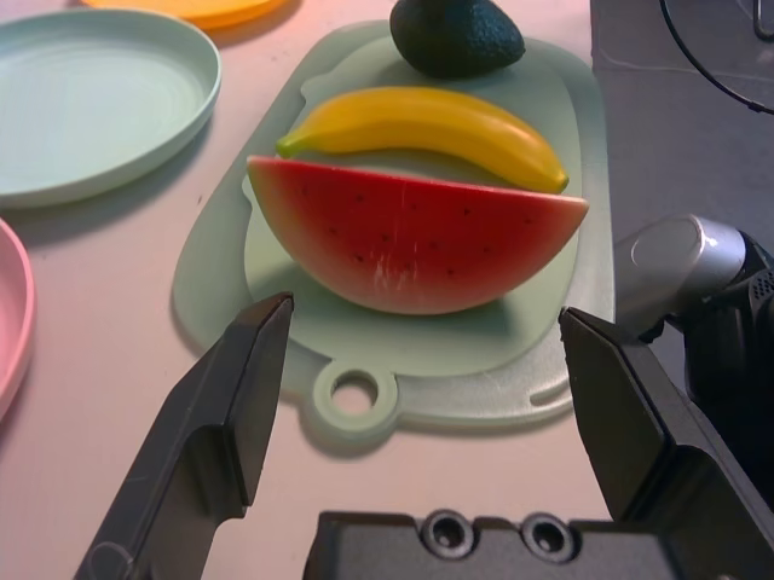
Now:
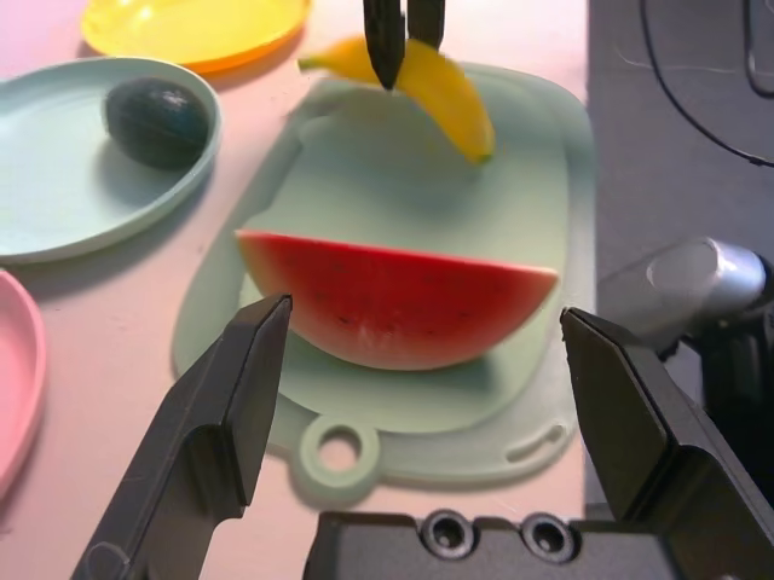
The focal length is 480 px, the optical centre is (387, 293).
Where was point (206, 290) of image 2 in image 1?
[205, 241]
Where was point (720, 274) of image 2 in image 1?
[701, 252]
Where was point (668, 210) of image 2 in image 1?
[643, 205]
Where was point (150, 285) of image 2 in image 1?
[145, 236]
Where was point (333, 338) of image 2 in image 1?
[347, 280]
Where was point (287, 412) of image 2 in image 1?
[298, 356]
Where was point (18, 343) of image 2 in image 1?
[2, 291]
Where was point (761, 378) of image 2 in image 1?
[745, 351]
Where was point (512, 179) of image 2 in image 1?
hidden
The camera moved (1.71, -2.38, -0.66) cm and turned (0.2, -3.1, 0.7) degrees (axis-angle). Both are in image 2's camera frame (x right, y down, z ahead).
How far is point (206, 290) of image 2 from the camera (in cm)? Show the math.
Match in image 1: (205, 241)
Lens distortion: small
With the camera's turn undone = (205, 241) rotated by (-0.2, 3.1, -0.7) degrees = (234, 246)
Parallax in y = 246 - 290 = -44 px
Pixels from centre = 246 - 293 = -47 px
Depth = (focal length * move down - pixels from centre * move ahead) / parallax = (480 * (-2.38) - (-47) * (-0.66)) / (-44) = (-1142.4 - 31.02) / (-44) = -1173.42 / (-44) = 26.7 cm
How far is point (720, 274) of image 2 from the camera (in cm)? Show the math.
Match in image 1: (701, 252)
Lens distortion: small
With the camera's turn undone = (701, 252) rotated by (-0.2, 3.1, -0.7) degrees = (739, 248)
Parallax in y = 248 - 274 = -26 px
Pixels from centre = 248 - 293 = -45 px
Depth = (focal length * move down - pixels from centre * move ahead) / parallax = (480 * (-2.38) - (-45) * (-0.66)) / (-26) = (-1142.4 - 29.7) / (-26) = -1172.1 / (-26) = 45.1 cm
